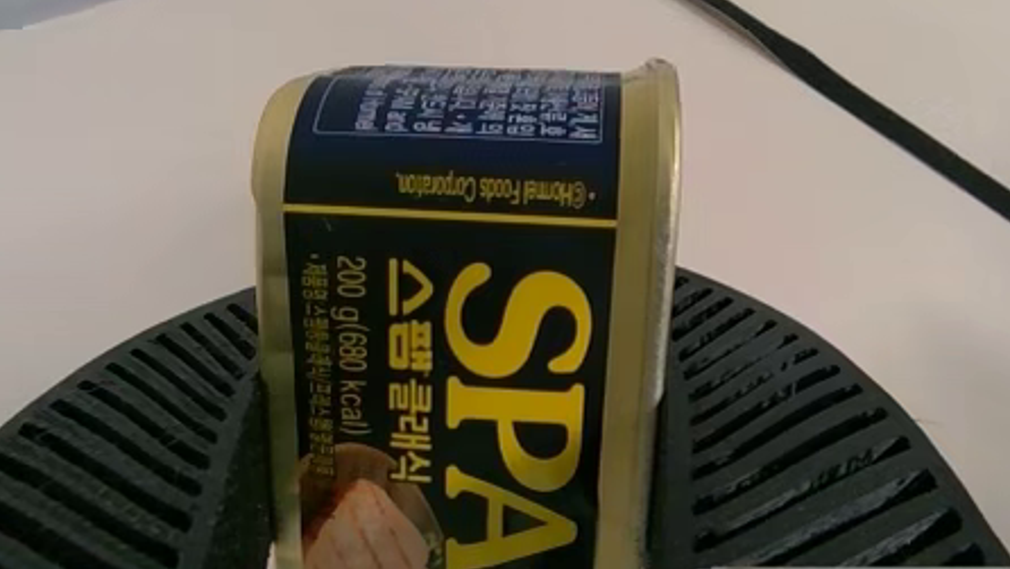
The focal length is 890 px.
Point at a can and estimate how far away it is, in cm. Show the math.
Position in the image: (467, 225)
Edge pixels: (268, 404), (655, 404)
Size in the image = 655 - 268 = 387 px
Physical size ~ 4.6 cm
Distance = focal length * physical size / size in the image = 890 * 4.6 / 387 = 10.6 cm
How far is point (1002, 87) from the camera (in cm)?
48.1
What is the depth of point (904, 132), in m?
0.432
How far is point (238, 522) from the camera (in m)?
0.095
